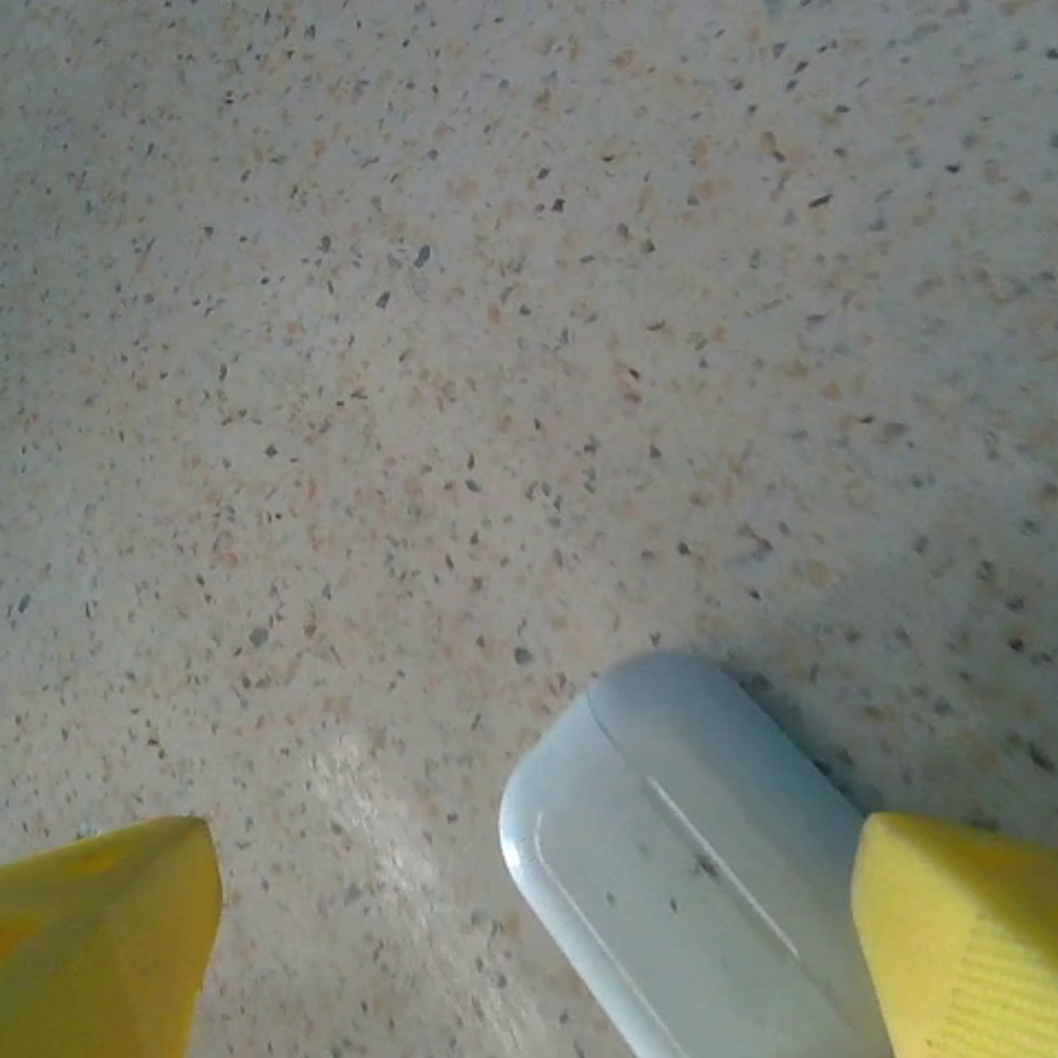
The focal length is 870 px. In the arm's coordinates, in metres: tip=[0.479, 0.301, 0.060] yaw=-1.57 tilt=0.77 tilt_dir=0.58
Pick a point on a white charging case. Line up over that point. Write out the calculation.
White charging case: at (697, 871)
Spot straight below the gripper: (622, 823)
Gap right in the image ≈ 0.010 m
Gap up in the image ≈ -0.006 m
Image right, in the arm's axes = (cos(yaw), sin(yaw)) = (cos(-1.57), sin(-1.57)) = (0.001, -1.000)
Image up, in the arm's axes = (-sin(yaw), cos(yaw)) = (1.000, 0.001)
Move = gap right × image right + gap up × image up = 0.010 × (0.001, -1.000) + (-0.006) × (1.000, 0.001) = (-0.006, -0.010) m
Goal = tip + move = (0.479, 0.301) + (-0.006, -0.010) = (0.473, 0.291) m
Length of the move = √((-0.006)² + (-0.010)²) = 0.012 m
Lined up before the move (within 0.02 m)? 0.012 < 0.02, so yes
